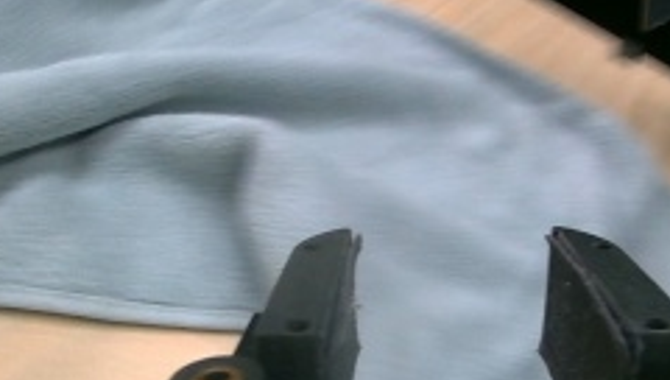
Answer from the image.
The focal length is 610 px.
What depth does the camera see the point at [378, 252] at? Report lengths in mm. 257 millimetres.
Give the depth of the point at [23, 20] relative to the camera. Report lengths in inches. 12.1 inches.
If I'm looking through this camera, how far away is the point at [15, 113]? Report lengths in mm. 256 millimetres.
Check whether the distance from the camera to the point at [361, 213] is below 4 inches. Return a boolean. False
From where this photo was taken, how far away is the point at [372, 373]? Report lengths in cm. 21.3 centimetres.
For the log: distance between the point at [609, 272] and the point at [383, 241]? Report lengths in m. 0.179 metres.
